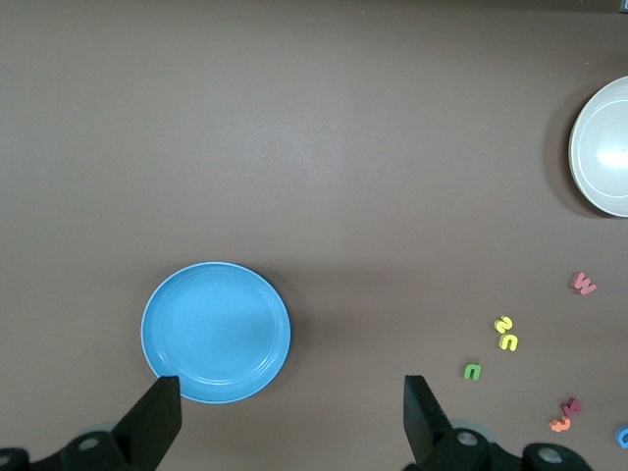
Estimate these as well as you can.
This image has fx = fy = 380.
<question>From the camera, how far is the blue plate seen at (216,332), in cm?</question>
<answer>approximately 53.2 centimetres</answer>
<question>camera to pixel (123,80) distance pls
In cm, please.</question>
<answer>approximately 48.9 centimetres</answer>
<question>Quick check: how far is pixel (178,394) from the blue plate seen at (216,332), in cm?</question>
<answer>approximately 39.8 centimetres</answer>
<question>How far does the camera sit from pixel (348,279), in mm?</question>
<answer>approximately 542 millimetres</answer>
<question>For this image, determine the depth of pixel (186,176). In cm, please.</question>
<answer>approximately 50.9 centimetres</answer>
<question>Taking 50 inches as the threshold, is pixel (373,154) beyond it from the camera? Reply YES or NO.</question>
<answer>NO</answer>
